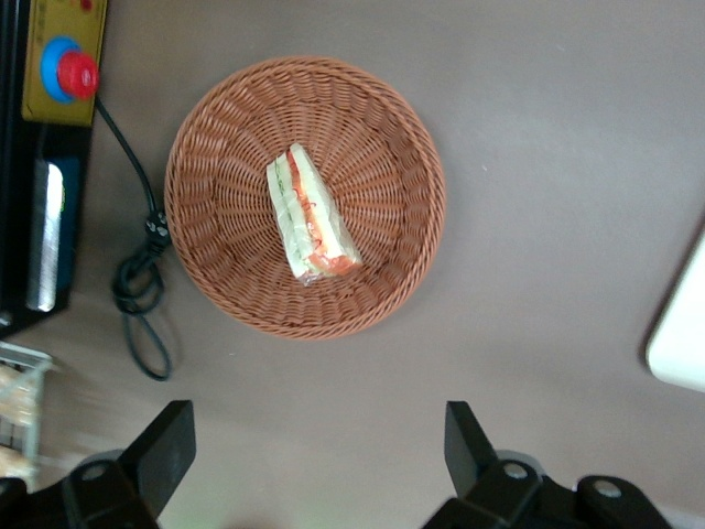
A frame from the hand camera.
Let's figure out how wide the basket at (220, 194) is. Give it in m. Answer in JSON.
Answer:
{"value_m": 0.289}
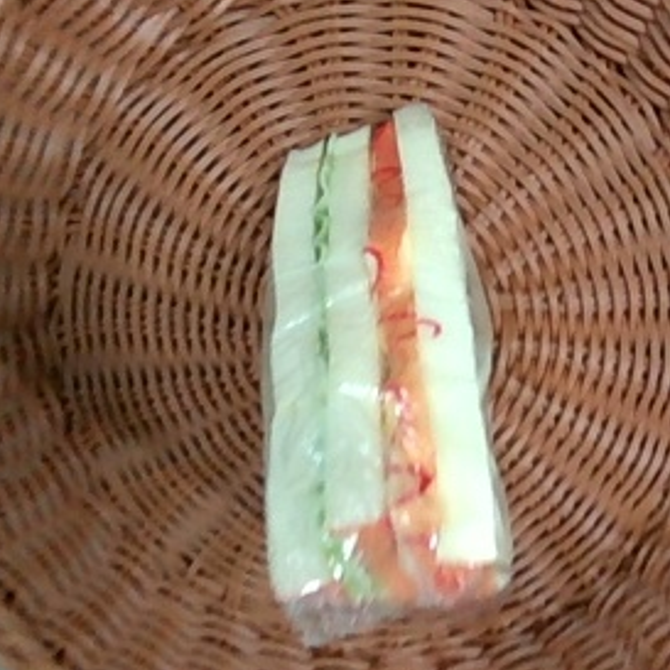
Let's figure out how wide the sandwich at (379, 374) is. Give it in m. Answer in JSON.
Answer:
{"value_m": 0.053}
